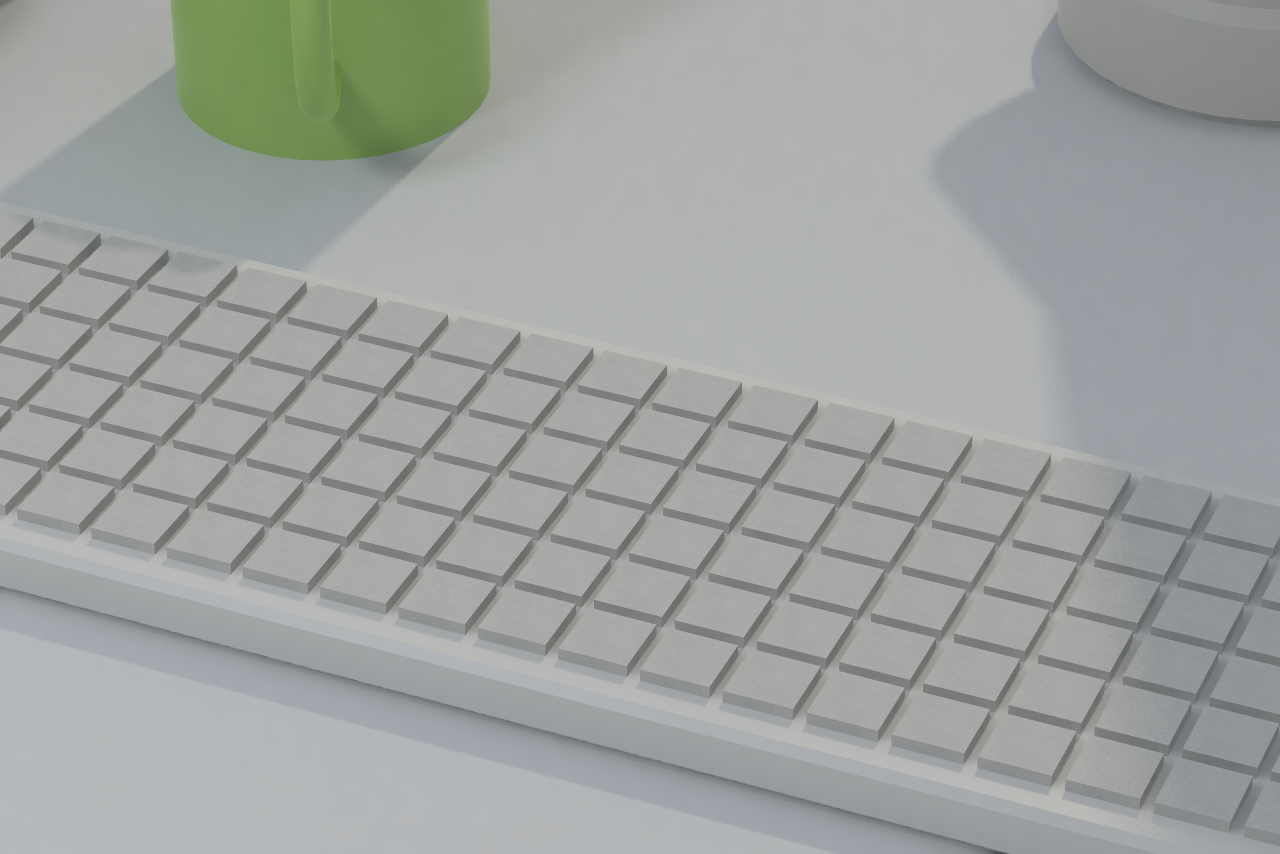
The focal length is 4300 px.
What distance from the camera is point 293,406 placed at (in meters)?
0.995

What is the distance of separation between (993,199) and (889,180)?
2.8 centimetres

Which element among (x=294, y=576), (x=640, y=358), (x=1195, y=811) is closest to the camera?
(x=1195, y=811)

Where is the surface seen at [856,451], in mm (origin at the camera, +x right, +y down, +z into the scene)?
(49, 6, 979)

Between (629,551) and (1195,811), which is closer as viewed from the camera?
(1195,811)

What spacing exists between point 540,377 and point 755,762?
0.143 m

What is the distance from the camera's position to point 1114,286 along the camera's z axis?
1.069 m

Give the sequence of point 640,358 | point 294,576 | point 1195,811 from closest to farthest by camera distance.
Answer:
point 1195,811 → point 294,576 → point 640,358

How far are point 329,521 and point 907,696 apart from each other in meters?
0.140

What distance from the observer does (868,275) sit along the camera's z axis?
3.523ft

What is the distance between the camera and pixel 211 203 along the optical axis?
3.623ft

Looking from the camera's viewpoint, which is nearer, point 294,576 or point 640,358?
point 294,576

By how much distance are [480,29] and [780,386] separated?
6.93 inches

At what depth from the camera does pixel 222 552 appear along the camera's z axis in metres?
0.947

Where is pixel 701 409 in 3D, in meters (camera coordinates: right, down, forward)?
(0.014, -0.004, 0.993)

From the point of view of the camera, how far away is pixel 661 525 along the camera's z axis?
95.5cm

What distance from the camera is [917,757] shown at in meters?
0.891

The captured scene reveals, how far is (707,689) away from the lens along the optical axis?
90.6 centimetres

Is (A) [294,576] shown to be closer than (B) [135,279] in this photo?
Yes

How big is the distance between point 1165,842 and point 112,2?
460 millimetres

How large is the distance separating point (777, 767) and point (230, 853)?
4.53 inches

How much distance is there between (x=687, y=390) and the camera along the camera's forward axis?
39.37 inches

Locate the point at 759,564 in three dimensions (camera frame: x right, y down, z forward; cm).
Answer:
(2.6, 3.0, 94.3)
